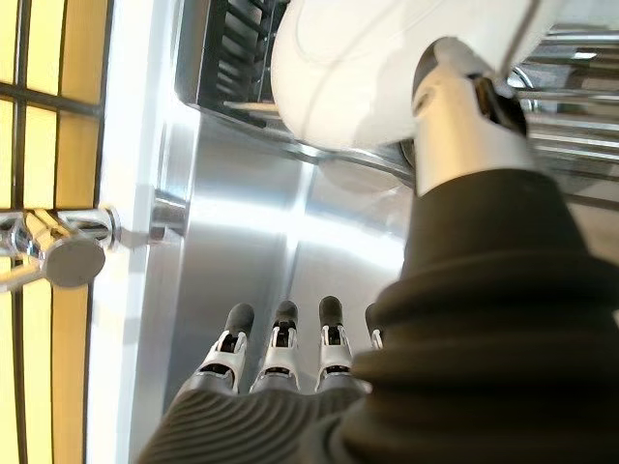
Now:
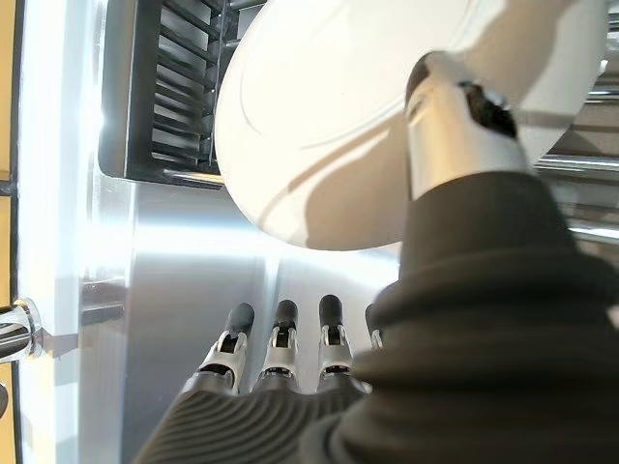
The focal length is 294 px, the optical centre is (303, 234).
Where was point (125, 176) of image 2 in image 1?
[196, 102]
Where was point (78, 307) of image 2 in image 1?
[149, 213]
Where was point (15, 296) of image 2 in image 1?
[98, 202]
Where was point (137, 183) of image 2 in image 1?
[203, 111]
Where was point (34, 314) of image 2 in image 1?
[115, 217]
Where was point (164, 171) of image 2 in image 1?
[224, 103]
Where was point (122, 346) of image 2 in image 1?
[184, 243]
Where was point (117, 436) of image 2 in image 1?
[175, 315]
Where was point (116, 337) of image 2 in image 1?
[180, 236]
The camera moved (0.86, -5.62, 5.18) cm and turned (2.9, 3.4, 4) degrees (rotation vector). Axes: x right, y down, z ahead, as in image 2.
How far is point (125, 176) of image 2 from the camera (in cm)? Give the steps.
Same point in image 1: (196, 102)
Lens distortion: small
Without the rotation = (196, 102) rotated by (-2.9, -3.4, -4) degrees = (170, 125)
Parallax in y = 125 - 176 = -51 px
Pixels from centre = 125 - 234 = -109 px
Depth = (focal length · move down - pixels from centre · move ahead) / parallax = (294 · (-5.62) - (-109) · 5.18) / (-51) = (-1652.28 - (-564.62)) / (-51) = -1087.66 / (-51) = 21.3 cm
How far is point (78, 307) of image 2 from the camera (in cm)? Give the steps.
Same point in image 1: (149, 213)
Lens distortion: small
Without the rotation = (149, 213) rotated by (-2.9, -3.4, -4) degrees = (126, 239)
Parallax in y = 239 - 307 = -68 px
Pixels from centre = 239 - 234 = 5 px
Depth = (focal length · move down - pixels from centre · move ahead) / parallax = (294 · (-5.62) - 5 · 5.18) / (-68) = (-1652.28 - 25.9) / (-68) = -1678.18 / (-68) = 24.7 cm
